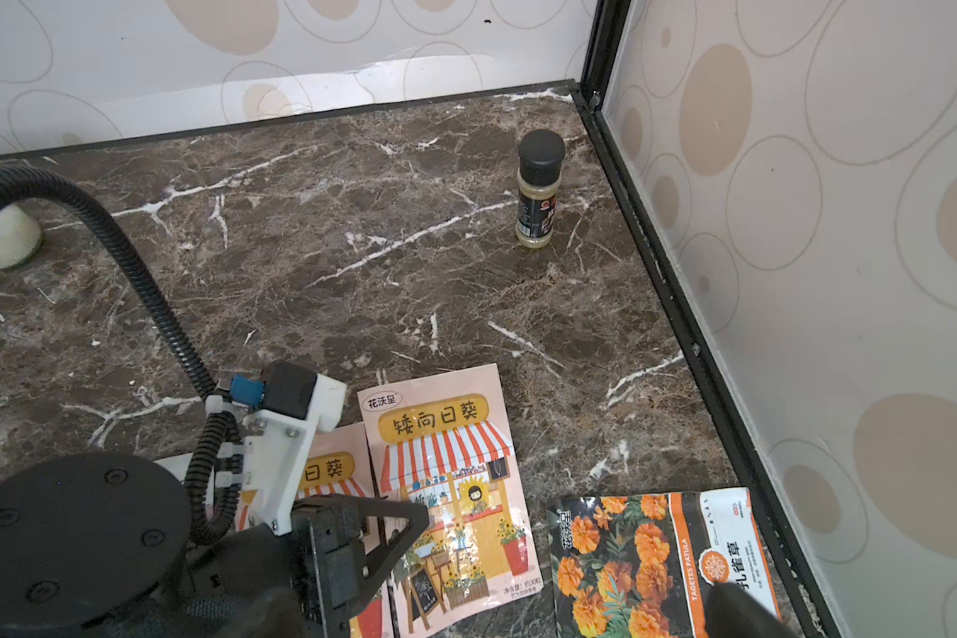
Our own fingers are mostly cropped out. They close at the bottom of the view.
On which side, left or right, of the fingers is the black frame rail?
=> right
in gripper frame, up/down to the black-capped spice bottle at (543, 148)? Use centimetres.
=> up: 8.3
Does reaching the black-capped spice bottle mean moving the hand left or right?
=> right
